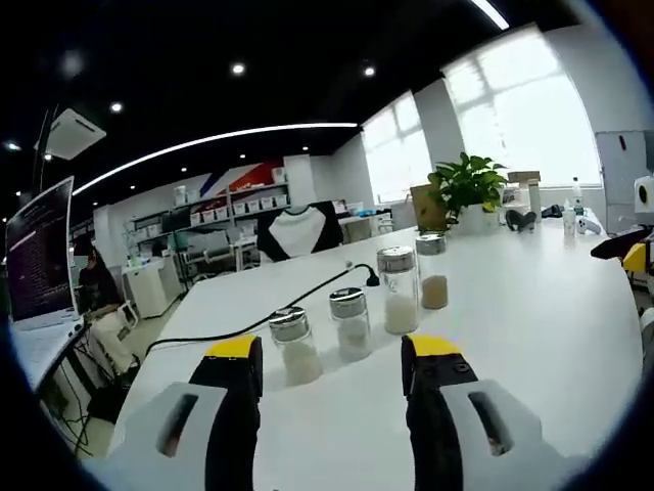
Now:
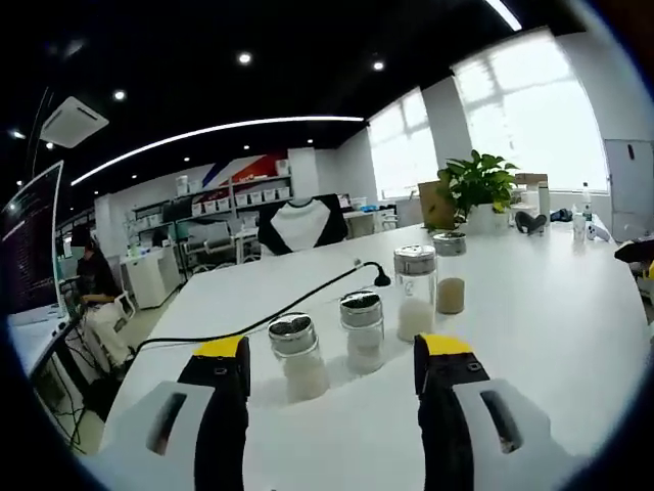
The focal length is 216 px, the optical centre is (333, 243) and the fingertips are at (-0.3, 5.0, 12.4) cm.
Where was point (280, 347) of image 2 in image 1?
[278, 335]
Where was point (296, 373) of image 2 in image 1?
[293, 360]
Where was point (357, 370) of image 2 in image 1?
[348, 359]
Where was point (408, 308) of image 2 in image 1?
[393, 303]
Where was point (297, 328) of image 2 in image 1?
[293, 318]
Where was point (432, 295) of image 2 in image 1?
[415, 290]
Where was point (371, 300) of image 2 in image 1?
[355, 293]
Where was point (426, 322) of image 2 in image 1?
[410, 315]
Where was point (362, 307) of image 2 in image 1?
[347, 300]
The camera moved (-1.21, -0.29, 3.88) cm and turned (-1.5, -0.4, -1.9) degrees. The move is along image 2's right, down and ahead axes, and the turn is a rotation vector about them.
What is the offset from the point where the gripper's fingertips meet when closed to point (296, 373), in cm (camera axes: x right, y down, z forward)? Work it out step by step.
Match in image 1: (293, 360)
Lens distortion: too large to triangulate
Depth by eye ≈ 17.6 cm
Right of the camera ≈ -3.5 cm
Down from the camera ≈ 12.5 cm
Offset = (right, down, depth) - fingertips = (-3.5, 12.5, 17.6) - (-0.3, 5.0, 12.4) = (-3.2, 7.5, 5.2) cm
Between the fingers? no
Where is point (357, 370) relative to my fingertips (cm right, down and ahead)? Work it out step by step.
Match in image 1: (348, 359)
Lens distortion: too large to triangulate
Depth by eye ≈ 21.7 cm
Right of the camera ≈ 2.7 cm
Down from the camera ≈ 14.8 cm
Offset = (right, down, depth) - fingertips = (2.7, 14.8, 21.7) - (-0.3, 5.0, 12.4) = (3.0, 9.8, 9.3) cm
Between the fingers? no
